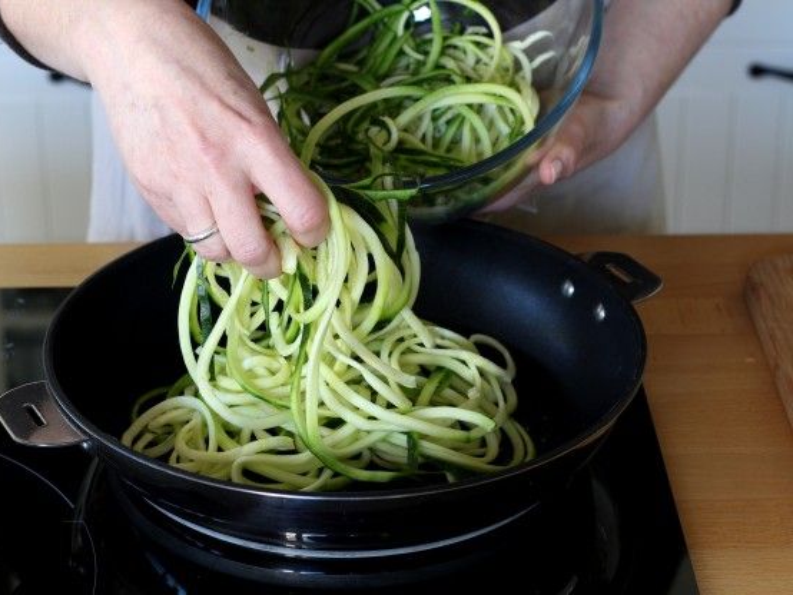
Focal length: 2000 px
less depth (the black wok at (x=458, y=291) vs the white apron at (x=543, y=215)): The black wok.
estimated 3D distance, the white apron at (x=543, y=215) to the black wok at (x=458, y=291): 23.4cm.
